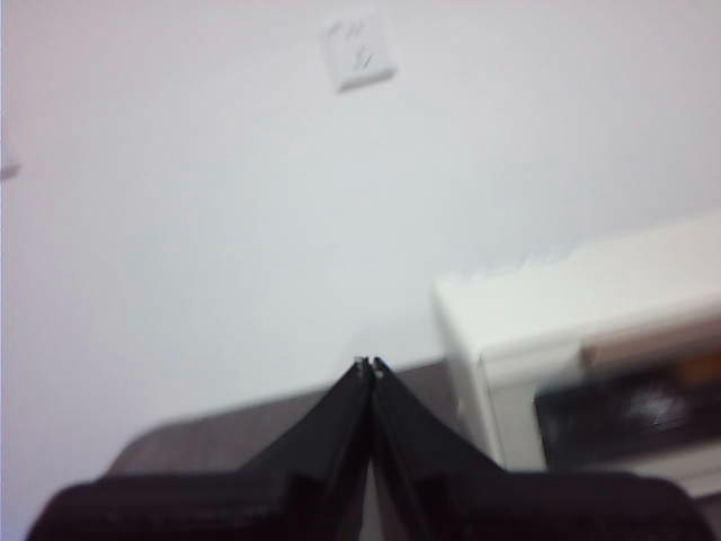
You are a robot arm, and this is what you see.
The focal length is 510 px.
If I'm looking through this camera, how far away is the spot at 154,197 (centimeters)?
78.0
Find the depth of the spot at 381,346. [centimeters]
83.9
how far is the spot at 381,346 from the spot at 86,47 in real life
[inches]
24.7
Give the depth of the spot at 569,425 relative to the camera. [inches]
16.4
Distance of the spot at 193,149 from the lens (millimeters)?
768
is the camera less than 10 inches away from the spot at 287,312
no
